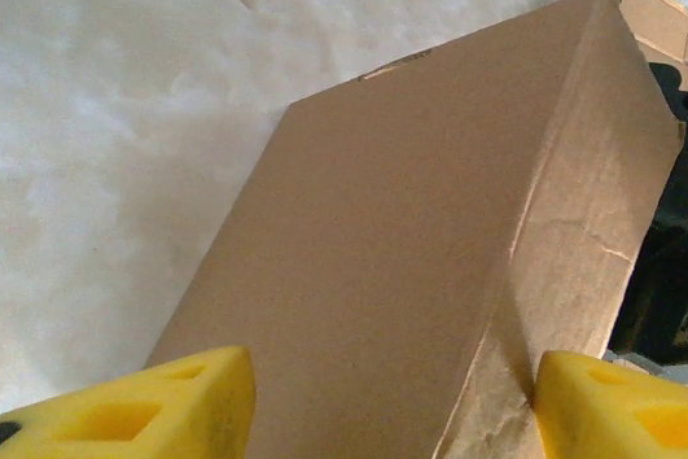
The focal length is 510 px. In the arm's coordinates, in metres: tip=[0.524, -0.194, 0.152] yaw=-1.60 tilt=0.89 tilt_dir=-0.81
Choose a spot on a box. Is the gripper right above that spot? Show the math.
Box: pixel (439, 236)
Where the gripper would land: (396, 374)
Gap right in the picture ≈ 0.009 m
Gap up in the picture ≈ 0.025 m
Picture right, in the arm's axes = (cos(yaw), sin(yaw)) = (cos(-1.60), sin(-1.60)) = (-0.029, -1.000)
Picture up, in the arm's axes = (-sin(yaw), cos(yaw)) = (1.000, -0.029)
Move = gap right * picture right + gap up * picture up = 0.009 * (-0.029, -1.000) + 0.025 * (1.000, -0.029) = (0.025, -0.010) m
Goal = tip + move = (0.524, -0.194) + (0.025, -0.010) = (0.549, -0.204) m
Distance to move = sqrt(0.025^2 + (-0.010)^2) = 0.027 m
Lined up (within 0.02 m)? 0.027 >= 0.02, so no
